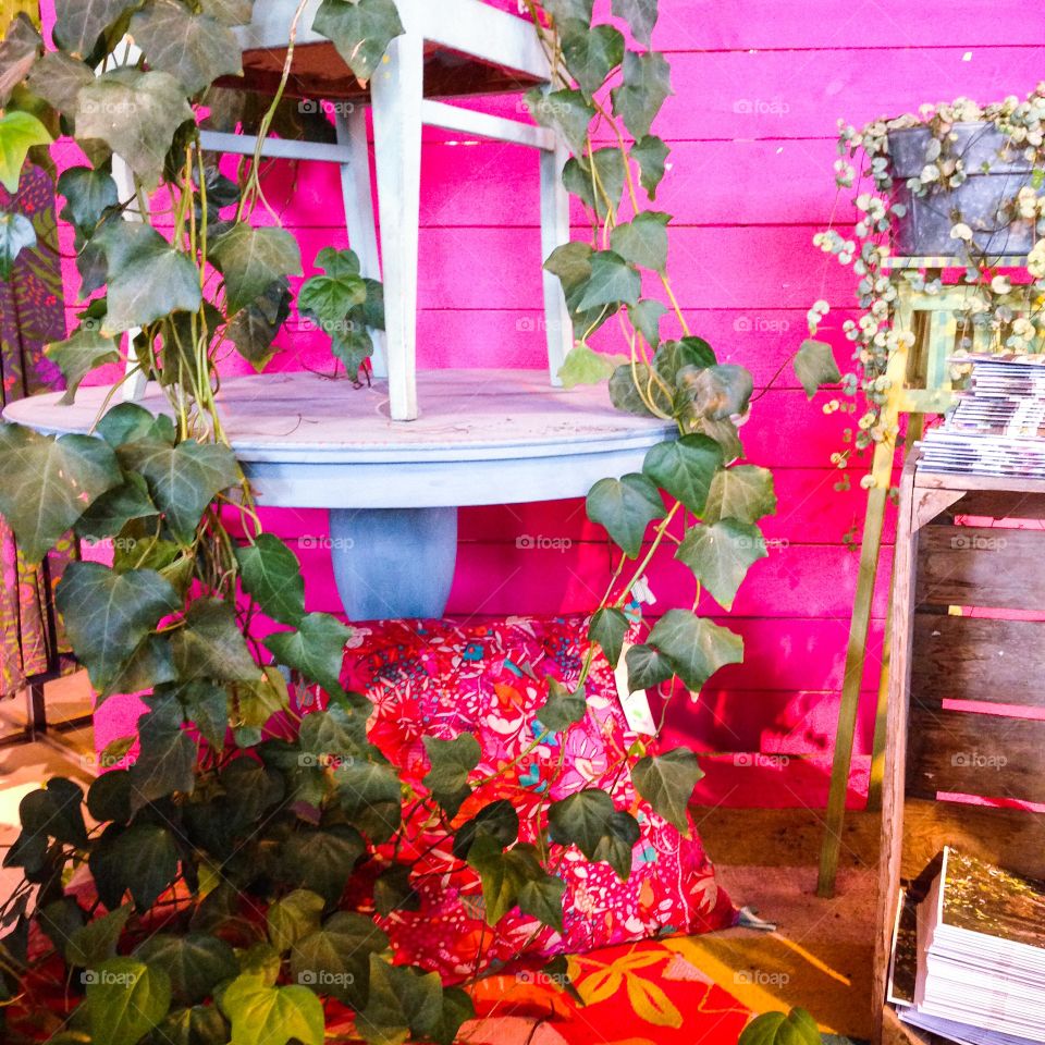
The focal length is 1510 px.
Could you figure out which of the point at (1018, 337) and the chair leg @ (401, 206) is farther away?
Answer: the point at (1018, 337)
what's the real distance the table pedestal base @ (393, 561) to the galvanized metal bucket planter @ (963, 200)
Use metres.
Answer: 0.85 m
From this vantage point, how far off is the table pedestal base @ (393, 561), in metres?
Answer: 1.98 m
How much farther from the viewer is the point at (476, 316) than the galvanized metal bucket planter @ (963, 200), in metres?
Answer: 0.45 m
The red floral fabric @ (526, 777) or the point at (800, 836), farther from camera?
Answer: the point at (800, 836)
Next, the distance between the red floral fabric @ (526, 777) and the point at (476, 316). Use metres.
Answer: 0.76 m
